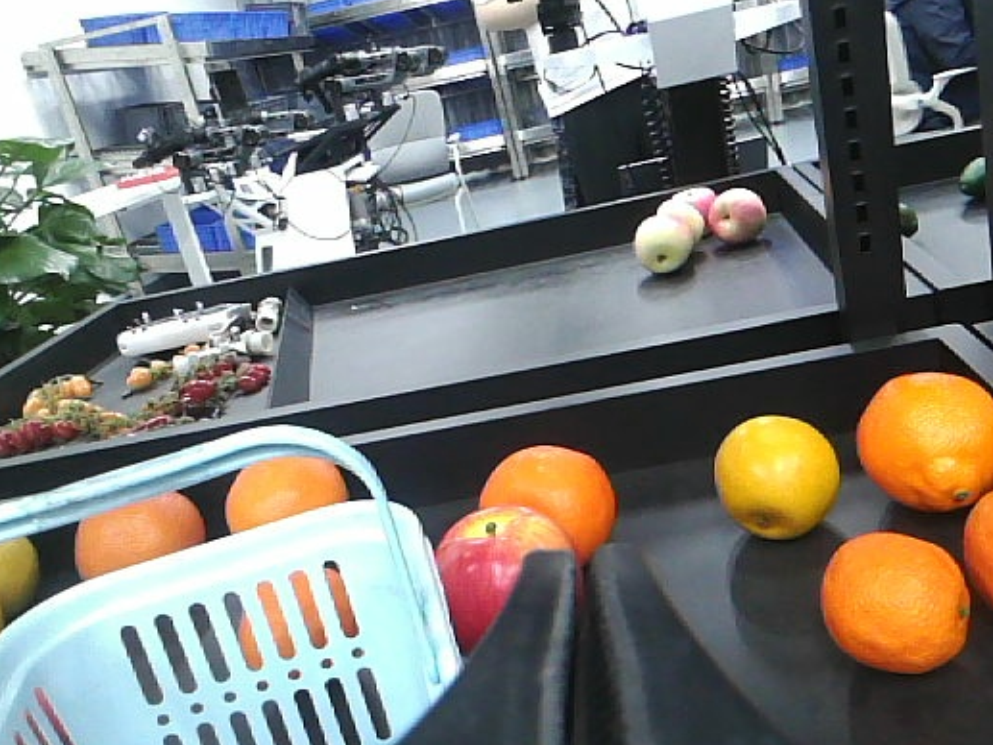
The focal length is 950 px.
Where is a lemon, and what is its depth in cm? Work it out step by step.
Location: (775, 467)
Edges: (715, 477), (840, 477)
Span in the image = 840 − 715 = 125 px
Physical span ≈ 8.1 cm
Distance = focal length × physical span / span in the image = 950 × 8.1 / 125 = 61.6 cm
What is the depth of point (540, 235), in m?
1.566
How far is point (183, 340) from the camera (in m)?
1.452
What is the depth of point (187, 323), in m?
1.456
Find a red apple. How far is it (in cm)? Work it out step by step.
Location: (663, 246)
Edges: (636, 231), (688, 257)
Span in the image = √((688 − 636)² + (257 − 231)²) = 58 px
Physical span ≈ 8.0 cm
Distance = focal length × physical span / span in the image = 950 × 8.0 / 58 = 131.0 cm
